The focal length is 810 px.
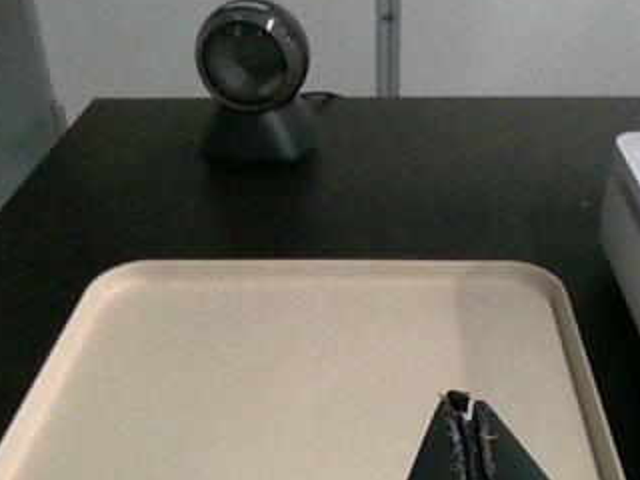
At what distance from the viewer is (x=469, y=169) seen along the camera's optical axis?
0.67m

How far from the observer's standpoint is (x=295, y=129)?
68.9cm

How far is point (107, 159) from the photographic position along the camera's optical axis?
2.364ft

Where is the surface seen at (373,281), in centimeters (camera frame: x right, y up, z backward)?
(3.6, -2.7, -53.7)

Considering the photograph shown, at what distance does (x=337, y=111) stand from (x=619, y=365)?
0.42m

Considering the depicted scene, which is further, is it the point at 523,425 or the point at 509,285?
the point at 509,285

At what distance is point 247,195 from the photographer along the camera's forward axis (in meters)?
0.65

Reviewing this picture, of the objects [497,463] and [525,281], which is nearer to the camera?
[497,463]

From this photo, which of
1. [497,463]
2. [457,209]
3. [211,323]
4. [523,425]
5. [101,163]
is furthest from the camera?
[101,163]

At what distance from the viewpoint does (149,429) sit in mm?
436

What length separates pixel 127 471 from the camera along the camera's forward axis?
411 mm

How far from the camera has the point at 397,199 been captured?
636mm

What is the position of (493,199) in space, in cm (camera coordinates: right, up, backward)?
(13.6, 3.2, -62.6)

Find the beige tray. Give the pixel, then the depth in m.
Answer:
[253,389], 0.458 m

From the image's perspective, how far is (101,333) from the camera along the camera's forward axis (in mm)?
509

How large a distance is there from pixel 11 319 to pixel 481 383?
0.30 metres

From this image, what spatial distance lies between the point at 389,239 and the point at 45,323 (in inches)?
9.34

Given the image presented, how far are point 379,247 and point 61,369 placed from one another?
0.23 meters
